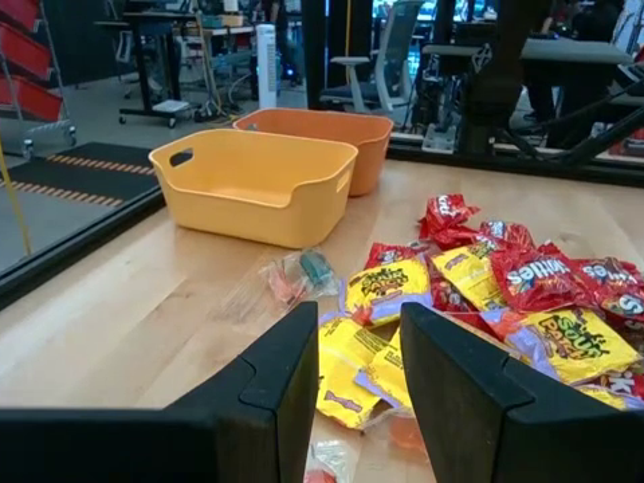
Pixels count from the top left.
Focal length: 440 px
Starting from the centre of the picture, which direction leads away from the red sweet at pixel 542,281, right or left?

Left.

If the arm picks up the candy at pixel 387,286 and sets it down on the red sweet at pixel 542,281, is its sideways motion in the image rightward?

Yes.

